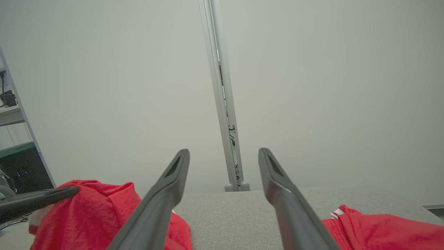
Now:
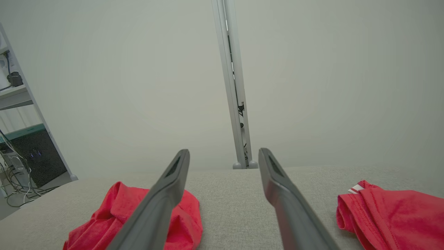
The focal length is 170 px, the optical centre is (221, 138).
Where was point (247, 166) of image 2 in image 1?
[238, 186]
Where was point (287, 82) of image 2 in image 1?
[274, 107]
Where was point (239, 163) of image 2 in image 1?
[231, 184]
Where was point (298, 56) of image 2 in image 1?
[284, 84]
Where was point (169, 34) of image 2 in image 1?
[164, 62]
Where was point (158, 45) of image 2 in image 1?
[154, 72]
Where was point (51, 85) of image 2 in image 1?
[45, 106]
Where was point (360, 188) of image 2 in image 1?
[341, 212]
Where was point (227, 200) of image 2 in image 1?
[217, 225]
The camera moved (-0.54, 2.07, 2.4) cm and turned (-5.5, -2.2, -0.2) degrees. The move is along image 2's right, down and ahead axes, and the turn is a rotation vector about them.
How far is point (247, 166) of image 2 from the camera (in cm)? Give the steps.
In image 1: (238, 186)
Lens distortion: small
Corrected for the turn = (238, 186) rotated by (5.5, 2.2, 0.2) degrees = (244, 169)
Shift in x = 244 − 247 = -3 px, too small to triangulate
Depth ≈ 76.3 cm
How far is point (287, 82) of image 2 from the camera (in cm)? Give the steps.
In image 1: (274, 107)
Lens distortion: small
Corrected for the turn = (274, 107) rotated by (5.5, 2.2, 0.2) degrees = (283, 89)
Shift in y = 89 − 82 = 7 px, too small to triangulate
Depth ≈ 60.5 cm
